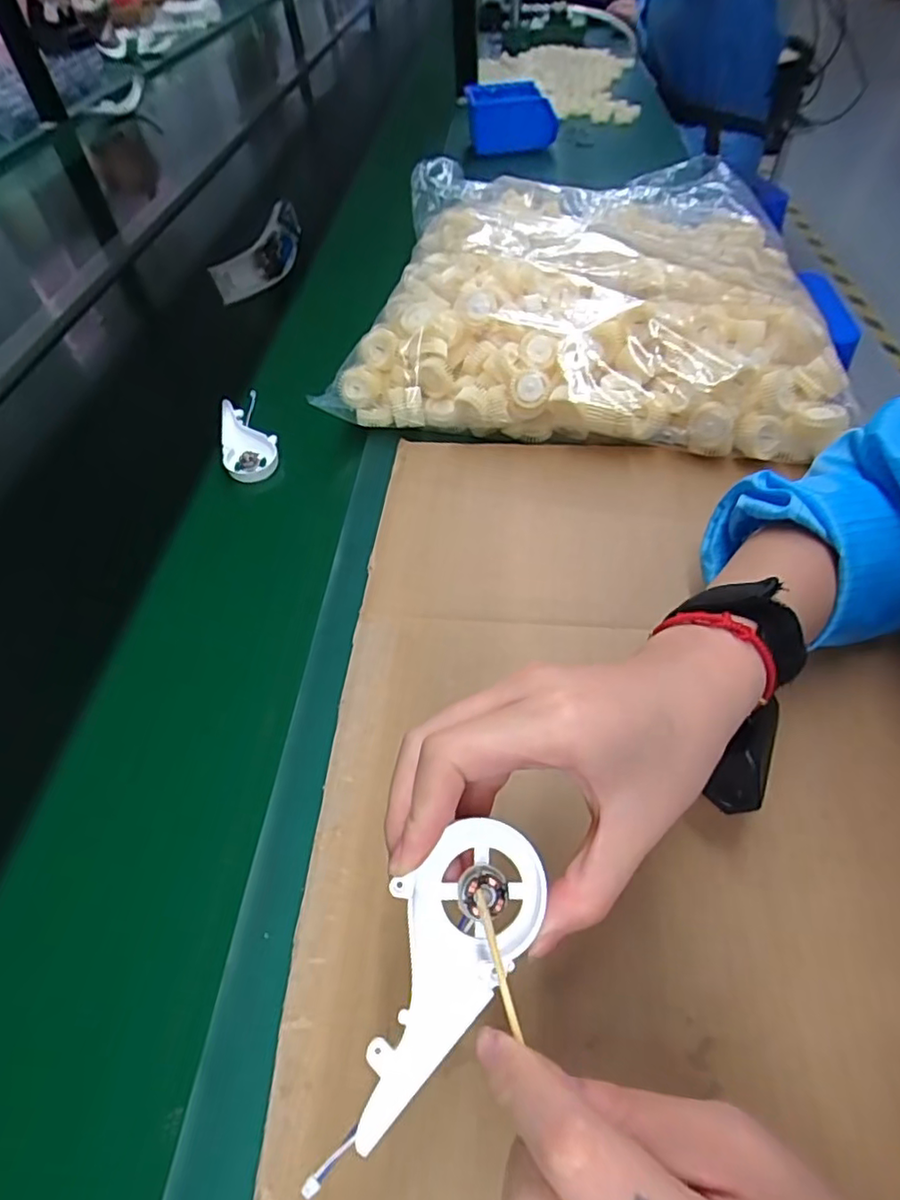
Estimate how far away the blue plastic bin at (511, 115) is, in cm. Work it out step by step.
Opposite edges: (468, 119), (558, 119)
Physical size ≈ 13.2 cm
Size in pixels = 558 - 468 = 90 px
Focal length ≈ 600 px
Distance = focal length · physical size / size in pixels = 600 · 13.2 / 90 = 88.0 cm
